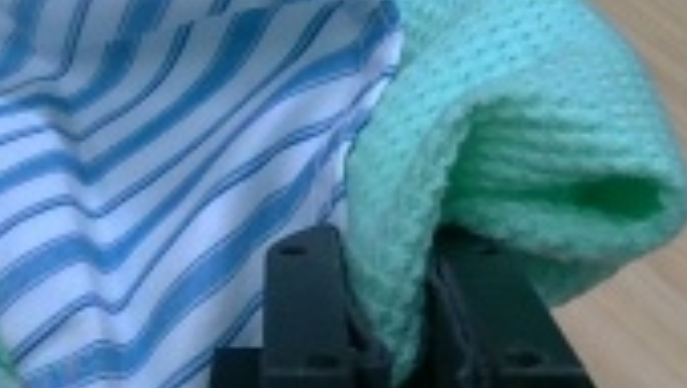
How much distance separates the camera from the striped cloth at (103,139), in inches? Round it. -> Roughly 5 in.
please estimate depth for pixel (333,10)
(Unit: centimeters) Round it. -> 12 cm or so.
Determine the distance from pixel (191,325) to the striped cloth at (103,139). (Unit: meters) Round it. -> It's about 0.03 m.
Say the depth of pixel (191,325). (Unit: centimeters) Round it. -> It's 11 cm away.
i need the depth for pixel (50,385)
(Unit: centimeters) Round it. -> I'd say 10 cm.
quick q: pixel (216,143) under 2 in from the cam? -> no
